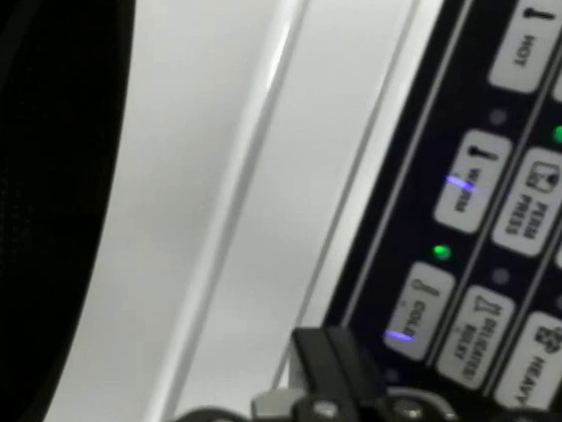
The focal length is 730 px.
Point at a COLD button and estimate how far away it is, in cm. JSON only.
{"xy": [420, 310], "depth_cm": 18.5}
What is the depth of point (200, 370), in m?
0.237
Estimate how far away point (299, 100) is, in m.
0.212
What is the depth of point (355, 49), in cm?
20.0
